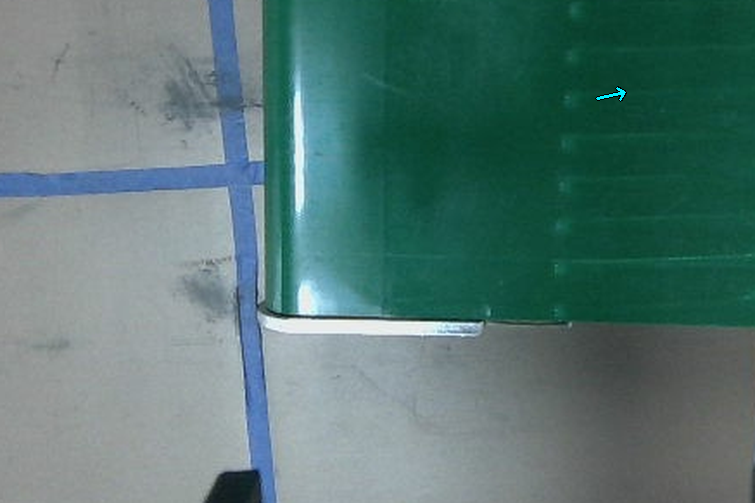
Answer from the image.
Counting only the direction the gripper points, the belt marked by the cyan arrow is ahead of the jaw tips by 12.4 cm.
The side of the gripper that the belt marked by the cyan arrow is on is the right.
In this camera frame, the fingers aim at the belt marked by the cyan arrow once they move up.
